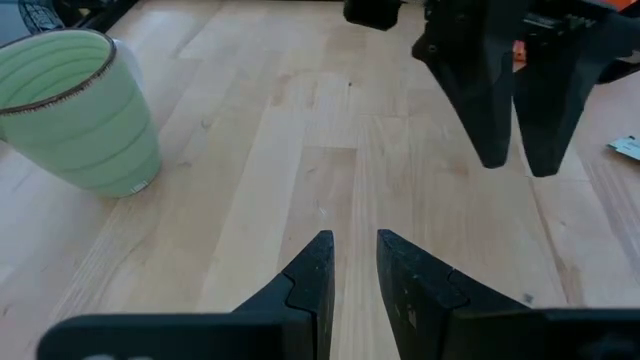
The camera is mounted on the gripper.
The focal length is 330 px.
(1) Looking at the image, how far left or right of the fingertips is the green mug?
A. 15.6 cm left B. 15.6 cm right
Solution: A.
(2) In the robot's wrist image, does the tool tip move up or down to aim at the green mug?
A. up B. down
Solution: A.
